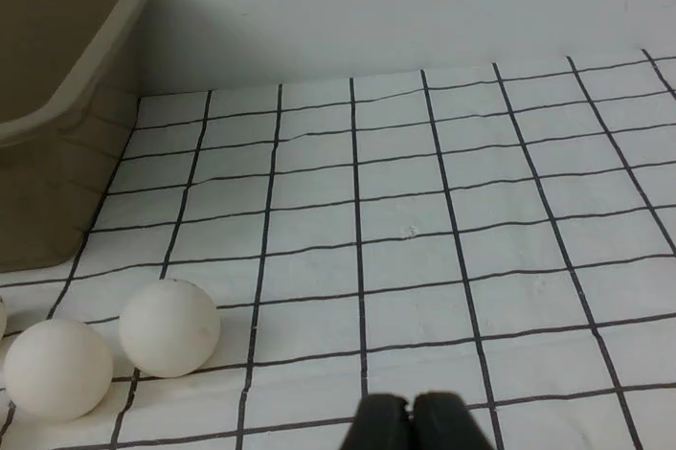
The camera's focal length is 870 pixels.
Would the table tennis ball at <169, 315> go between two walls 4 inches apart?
yes
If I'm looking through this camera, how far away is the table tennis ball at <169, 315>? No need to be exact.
roughly 14 inches
